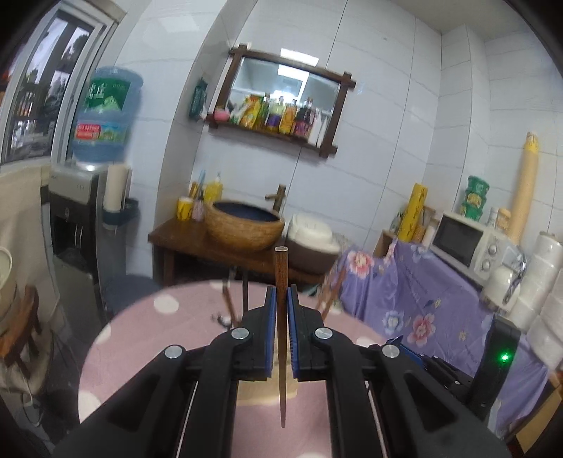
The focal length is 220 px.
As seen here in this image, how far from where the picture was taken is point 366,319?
2.850 feet

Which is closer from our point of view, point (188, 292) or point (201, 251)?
point (188, 292)

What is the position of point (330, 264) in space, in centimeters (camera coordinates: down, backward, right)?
(12.3, -90.6, 20.9)

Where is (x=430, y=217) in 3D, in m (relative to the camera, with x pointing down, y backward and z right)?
(-0.114, -1.070, 0.894)

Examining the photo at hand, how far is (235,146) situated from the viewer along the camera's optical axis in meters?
1.154

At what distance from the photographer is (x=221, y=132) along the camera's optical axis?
112.3 cm

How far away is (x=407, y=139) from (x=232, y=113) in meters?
1.136

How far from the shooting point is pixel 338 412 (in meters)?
0.043

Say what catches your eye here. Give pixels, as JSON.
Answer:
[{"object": "dark wooden chopstick", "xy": [282, 338]}]

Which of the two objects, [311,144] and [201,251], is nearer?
[201,251]

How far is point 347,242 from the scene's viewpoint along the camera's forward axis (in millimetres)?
1168

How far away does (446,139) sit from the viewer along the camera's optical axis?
1.034m

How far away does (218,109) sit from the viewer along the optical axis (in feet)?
3.270

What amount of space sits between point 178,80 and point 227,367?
1.019m

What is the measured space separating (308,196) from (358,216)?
0.360m

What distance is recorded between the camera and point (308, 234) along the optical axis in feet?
2.750

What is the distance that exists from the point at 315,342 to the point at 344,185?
4.266 ft

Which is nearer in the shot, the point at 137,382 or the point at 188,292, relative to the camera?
the point at 137,382
